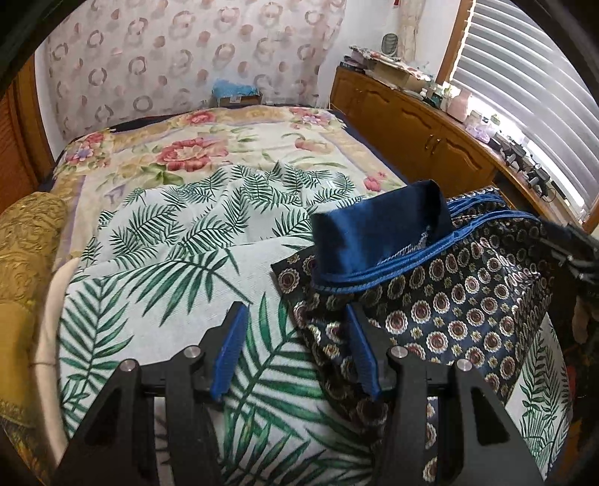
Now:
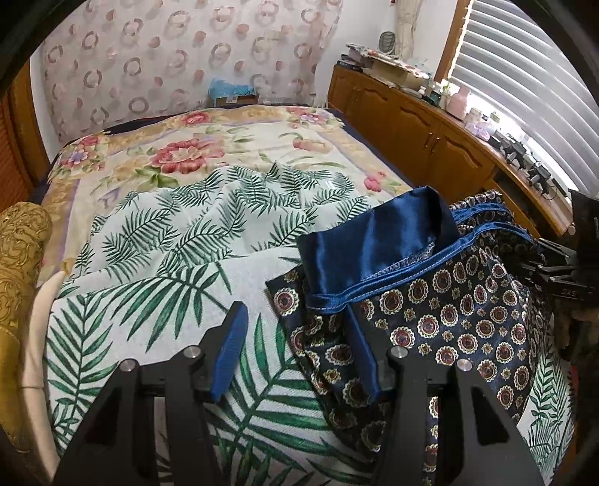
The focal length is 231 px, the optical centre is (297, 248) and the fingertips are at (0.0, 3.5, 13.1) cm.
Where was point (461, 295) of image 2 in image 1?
[452, 284]
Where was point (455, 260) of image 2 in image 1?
[448, 251]
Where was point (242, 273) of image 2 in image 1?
[249, 258]
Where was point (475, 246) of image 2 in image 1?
[468, 239]
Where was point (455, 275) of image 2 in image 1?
[446, 265]
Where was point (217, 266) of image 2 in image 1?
[226, 252]
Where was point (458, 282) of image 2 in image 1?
[450, 272]
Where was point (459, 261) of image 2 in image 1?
[451, 253]
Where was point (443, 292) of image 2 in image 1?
[437, 280]
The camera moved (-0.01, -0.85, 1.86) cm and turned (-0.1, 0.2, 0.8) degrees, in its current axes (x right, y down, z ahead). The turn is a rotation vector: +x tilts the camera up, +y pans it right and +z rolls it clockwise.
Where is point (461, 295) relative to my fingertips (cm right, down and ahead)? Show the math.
In image 1: (452, 284)
Lens distortion: too large to triangulate
Estimated depth ≈ 13.8 cm
Right of the camera ≈ 12.3 cm
Down from the camera ≈ 3.5 cm
From the fingertips = (right, down, depth) − fingertips = (12.3, 3.5, 13.8) − (0.0, 3.5, 13.1) = (12.3, 0.0, 0.7) cm
Between the fingers? no
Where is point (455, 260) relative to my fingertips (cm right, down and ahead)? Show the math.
In image 1: (448, 251)
Lens distortion: too large to triangulate
Estimated depth ≈ 14.4 cm
Right of the camera ≈ 11.9 cm
Down from the camera ≈ 0.9 cm
From the fingertips = (right, down, depth) − fingertips = (11.9, 0.9, 14.4) − (0.0, 3.5, 13.1) = (11.9, -2.6, 1.3) cm
Between the fingers? no
